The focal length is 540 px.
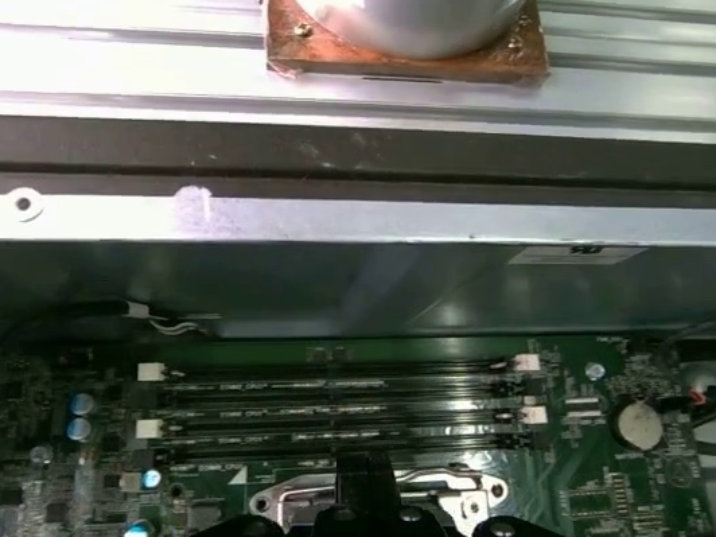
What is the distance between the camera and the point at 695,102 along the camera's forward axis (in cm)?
32.1

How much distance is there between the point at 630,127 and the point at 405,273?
0.235 meters

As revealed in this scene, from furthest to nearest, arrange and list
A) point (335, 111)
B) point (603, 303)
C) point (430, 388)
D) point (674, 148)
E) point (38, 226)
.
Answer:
point (335, 111)
point (430, 388)
point (603, 303)
point (674, 148)
point (38, 226)

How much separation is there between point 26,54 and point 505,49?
0.252m

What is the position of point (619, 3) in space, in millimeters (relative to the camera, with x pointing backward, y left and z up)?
(-336, -162, 165)

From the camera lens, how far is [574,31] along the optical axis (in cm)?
32.3

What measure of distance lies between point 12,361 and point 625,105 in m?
0.335

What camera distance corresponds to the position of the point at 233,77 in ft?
0.900

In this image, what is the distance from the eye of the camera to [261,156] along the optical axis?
78 millimetres

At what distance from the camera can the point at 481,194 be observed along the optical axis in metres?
0.084

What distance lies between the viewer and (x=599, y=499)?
226 mm

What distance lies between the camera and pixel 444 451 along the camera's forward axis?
0.715ft

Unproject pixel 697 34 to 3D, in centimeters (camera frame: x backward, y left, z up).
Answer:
(-33.8, -21.1, 14.6)

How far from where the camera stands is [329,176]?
3.14 inches

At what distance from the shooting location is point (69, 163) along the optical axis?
0.073 metres

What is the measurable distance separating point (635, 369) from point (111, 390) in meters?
0.226

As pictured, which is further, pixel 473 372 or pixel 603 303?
pixel 473 372

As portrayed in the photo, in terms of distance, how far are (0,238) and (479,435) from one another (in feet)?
0.640

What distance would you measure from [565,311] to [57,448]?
0.643ft

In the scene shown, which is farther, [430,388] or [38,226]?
[430,388]

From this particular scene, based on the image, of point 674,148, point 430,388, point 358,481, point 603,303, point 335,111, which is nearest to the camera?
point 674,148

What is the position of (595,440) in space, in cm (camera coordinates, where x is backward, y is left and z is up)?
(-23.3, -10.2, -7.4)

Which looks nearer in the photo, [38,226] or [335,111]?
[38,226]
